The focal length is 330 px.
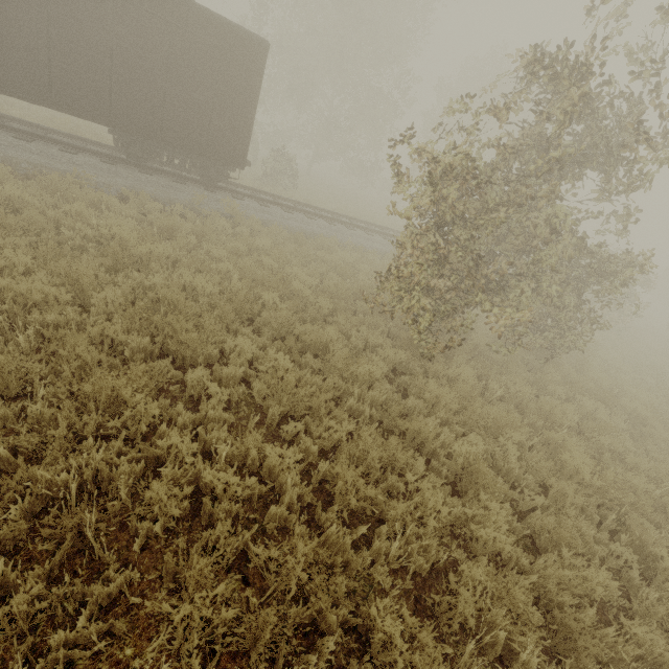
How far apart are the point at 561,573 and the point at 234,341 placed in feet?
17.6

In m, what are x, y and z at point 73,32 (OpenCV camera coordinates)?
(-6.69, -7.74, 8.59)

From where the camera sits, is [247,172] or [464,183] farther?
[247,172]

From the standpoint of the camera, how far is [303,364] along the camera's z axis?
6.06 meters

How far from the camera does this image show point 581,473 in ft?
18.8

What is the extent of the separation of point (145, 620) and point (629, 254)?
11022mm

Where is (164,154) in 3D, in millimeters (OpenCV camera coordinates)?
(-6562, -6966, 12922)

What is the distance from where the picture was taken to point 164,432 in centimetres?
376

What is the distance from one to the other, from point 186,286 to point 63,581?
513 centimetres

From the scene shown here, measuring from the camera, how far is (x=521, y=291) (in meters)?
7.67

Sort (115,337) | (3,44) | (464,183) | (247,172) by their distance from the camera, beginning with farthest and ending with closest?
(247,172), (3,44), (464,183), (115,337)

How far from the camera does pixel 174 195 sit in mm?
10914

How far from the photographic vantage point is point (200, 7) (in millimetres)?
9148

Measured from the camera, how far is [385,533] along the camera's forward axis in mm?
3764

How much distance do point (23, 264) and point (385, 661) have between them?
690 cm

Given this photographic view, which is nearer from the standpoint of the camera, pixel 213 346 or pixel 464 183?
pixel 213 346

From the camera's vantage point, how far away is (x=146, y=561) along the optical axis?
2969mm

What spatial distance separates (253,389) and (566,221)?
7.49 m

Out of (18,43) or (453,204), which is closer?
(453,204)

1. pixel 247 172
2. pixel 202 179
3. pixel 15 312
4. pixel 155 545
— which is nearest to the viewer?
pixel 155 545

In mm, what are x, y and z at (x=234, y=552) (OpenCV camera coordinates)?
(-950, 2074, 3184)

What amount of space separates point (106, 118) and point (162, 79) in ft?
6.53

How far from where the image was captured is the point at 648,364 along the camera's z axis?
46.7 feet
